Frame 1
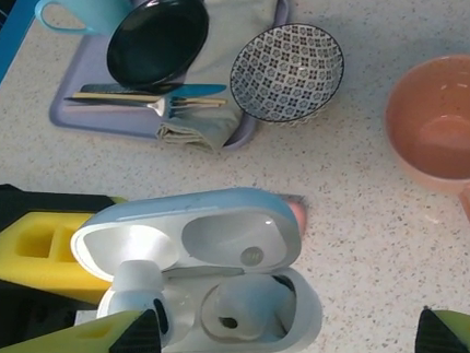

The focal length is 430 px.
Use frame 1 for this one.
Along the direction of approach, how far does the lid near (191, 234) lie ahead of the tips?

The forward distance from the fingertips along the gripper's pointing direction to the lid near (191, 234) is 1.8 centimeters.

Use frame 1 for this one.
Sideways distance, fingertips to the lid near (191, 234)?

The left/right gap between the gripper fingers and the lid near (191, 234) measures 2.3 centimeters left.

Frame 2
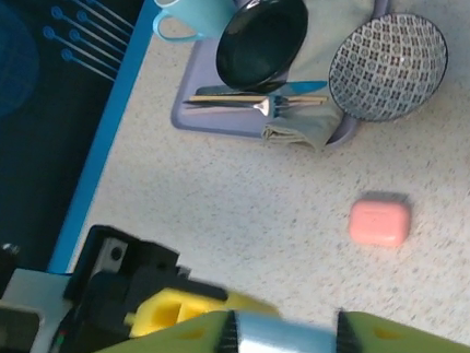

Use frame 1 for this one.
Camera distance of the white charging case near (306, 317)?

From the lens, the white charging case near (306, 317) is about 11.0 centimeters away.

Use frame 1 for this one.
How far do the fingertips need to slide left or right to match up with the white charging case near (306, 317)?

The left-right offset of the white charging case near (306, 317) with respect to the end effector is 0.5 centimeters right.

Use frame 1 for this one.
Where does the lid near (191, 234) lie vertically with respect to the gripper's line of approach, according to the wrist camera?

In the end effector frame, the vertical misalignment between the approach axis and the lid near (191, 234) is 1.3 centimeters up.

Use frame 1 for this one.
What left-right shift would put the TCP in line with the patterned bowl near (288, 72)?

To line the gripper up with the patterned bowl near (288, 72), it needs to move 0.5 centimeters right.

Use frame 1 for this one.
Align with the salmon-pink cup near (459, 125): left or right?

Horizontally, the salmon-pink cup near (459, 125) is offset from the gripper to the right.

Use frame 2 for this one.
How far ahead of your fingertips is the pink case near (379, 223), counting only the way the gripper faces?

The fingertips would draw level with the pink case near (379, 223) after a forward move of 28.1 centimeters.

